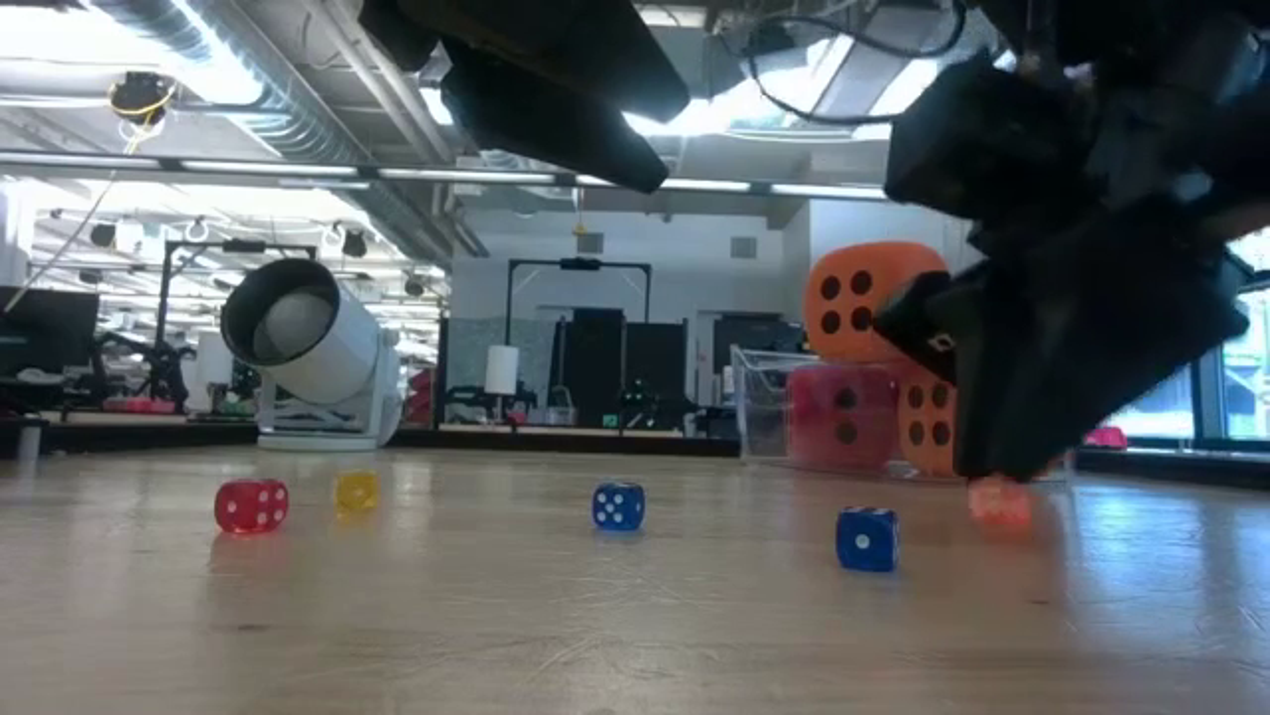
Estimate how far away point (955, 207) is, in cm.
25.8
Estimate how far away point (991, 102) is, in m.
0.214
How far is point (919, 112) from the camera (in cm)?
23.8
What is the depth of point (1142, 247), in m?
0.189
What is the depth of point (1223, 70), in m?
0.234
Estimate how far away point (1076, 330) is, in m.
0.202
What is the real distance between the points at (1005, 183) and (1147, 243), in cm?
5.6
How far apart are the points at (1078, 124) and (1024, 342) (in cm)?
7.7
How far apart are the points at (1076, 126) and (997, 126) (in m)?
0.027
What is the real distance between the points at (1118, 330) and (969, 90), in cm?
9.2
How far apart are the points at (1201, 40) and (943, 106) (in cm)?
10.9
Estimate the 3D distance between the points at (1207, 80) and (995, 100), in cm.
9.0
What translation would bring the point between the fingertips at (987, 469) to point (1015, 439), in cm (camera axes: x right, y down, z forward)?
0.3, -1.1, -1.1
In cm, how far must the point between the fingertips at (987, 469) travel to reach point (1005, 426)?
1.7
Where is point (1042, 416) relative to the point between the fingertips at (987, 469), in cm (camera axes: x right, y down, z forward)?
1.1, -1.9, -1.1
